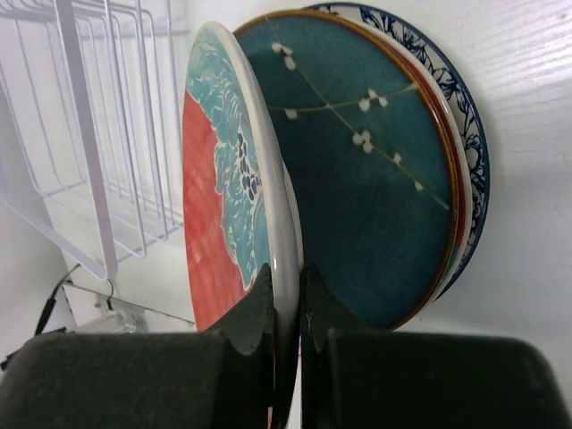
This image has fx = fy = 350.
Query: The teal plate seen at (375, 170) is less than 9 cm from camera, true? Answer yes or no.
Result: no
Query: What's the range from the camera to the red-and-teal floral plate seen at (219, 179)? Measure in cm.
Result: 22 cm
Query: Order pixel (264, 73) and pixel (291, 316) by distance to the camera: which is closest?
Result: pixel (291, 316)
